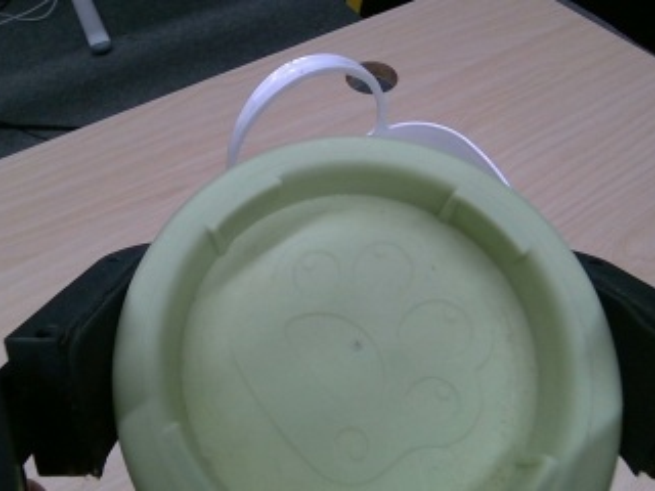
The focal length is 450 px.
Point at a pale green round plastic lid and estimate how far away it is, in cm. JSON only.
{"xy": [365, 346], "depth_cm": 7.1}
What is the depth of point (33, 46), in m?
1.489
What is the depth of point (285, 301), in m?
0.073
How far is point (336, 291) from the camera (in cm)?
7.3
